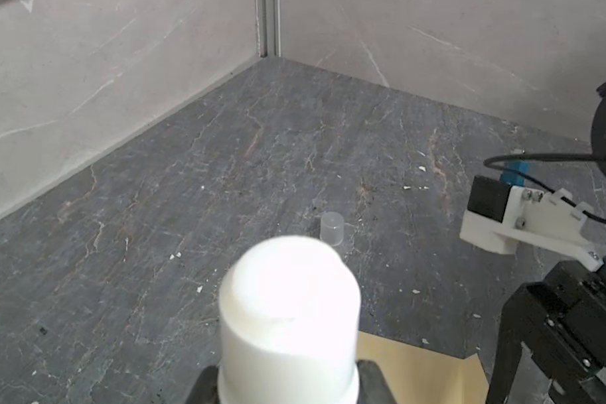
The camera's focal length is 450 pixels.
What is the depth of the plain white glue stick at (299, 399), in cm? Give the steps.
Actual size: about 2.3 cm
Endpoints: (219, 398), (356, 400)
Size in pixels = sqrt((356 - 219)^2 + (400 - 398)^2) = 137 px
Depth = focal length * actual size / size in pixels = 450 * 2.3 / 137 = 7.6 cm
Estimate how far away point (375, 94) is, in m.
0.76
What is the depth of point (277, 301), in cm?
6.8
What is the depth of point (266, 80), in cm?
80.6
